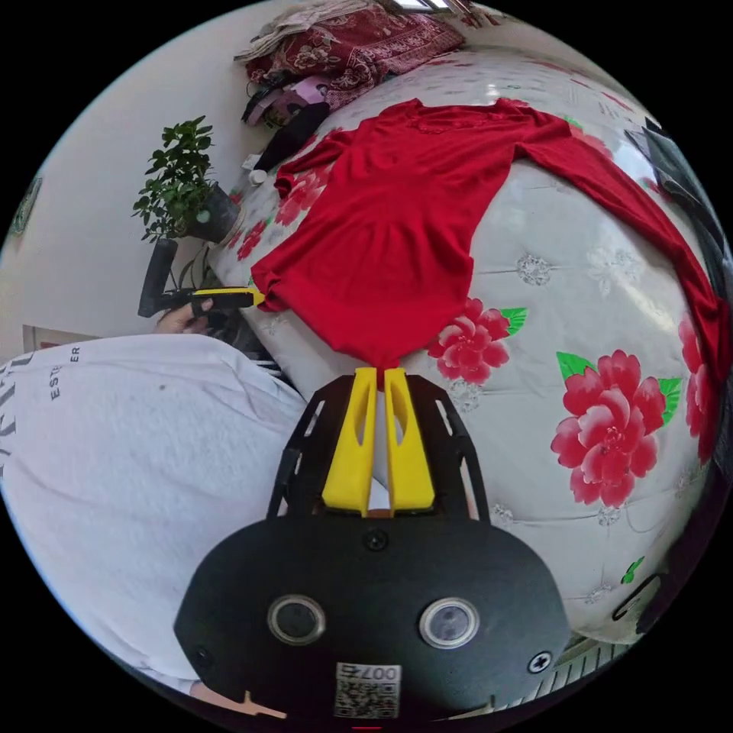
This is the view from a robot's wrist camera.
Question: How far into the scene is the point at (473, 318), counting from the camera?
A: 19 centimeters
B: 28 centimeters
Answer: A

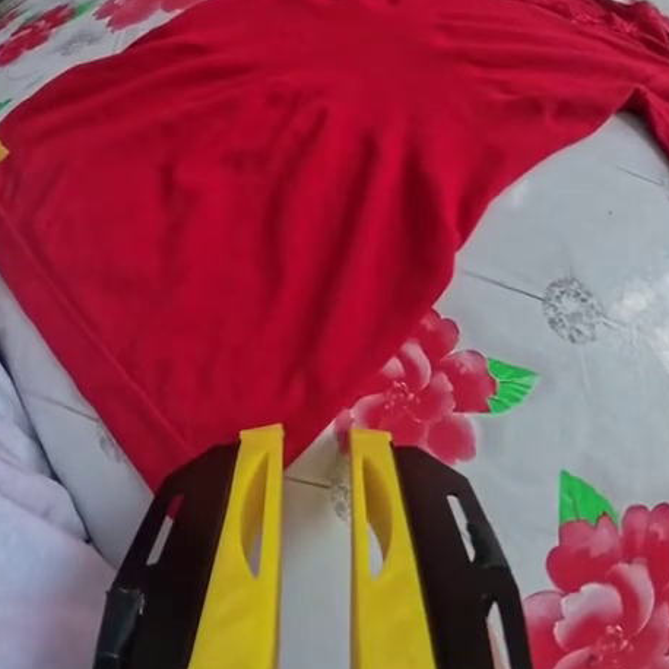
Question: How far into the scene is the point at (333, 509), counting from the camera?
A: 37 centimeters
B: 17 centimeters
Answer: B

